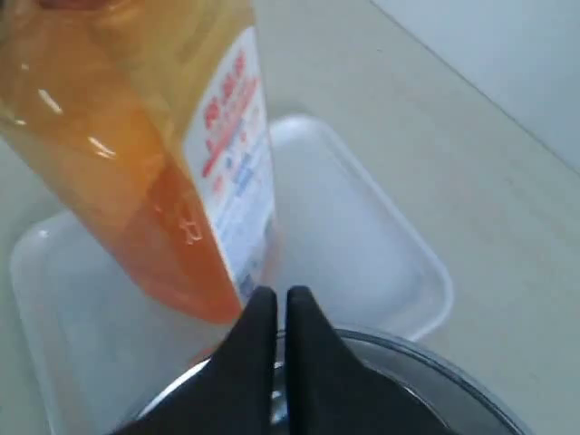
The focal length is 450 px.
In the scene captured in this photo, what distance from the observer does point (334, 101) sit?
1.361 feet

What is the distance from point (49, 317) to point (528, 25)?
403 mm

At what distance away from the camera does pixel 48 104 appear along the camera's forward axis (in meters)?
0.142

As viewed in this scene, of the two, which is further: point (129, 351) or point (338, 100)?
point (338, 100)

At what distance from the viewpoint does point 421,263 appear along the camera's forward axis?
0.320m

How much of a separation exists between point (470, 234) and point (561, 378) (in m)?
0.108

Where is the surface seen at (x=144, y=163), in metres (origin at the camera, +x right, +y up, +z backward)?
(-0.048, 0.012, -0.150)

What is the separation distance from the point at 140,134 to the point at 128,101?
0.011 meters

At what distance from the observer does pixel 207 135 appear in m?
0.159

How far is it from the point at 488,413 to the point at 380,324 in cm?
10.3

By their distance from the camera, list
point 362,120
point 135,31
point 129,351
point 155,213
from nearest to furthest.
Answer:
point 135,31 < point 155,213 < point 129,351 < point 362,120

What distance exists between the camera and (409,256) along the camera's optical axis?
324 mm

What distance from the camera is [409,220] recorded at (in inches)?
13.45

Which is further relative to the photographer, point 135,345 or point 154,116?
point 135,345

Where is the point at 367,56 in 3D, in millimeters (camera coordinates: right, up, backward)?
(79, 143, -449)

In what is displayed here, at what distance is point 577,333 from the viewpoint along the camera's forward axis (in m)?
0.295

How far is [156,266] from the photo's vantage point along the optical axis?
23.0cm
